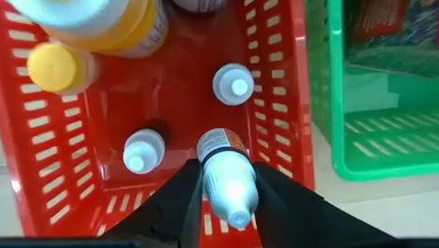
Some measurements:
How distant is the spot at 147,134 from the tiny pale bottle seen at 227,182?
roughly 60mm
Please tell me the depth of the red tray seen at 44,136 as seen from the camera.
125mm.
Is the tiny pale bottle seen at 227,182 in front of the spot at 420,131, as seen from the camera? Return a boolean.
true
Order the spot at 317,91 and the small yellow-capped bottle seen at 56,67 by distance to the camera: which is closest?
The small yellow-capped bottle seen at 56,67 is nearer.
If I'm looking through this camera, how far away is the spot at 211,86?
Close to 166mm.
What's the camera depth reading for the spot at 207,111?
Roughly 168mm.
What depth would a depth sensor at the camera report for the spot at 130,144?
Depth: 129mm.
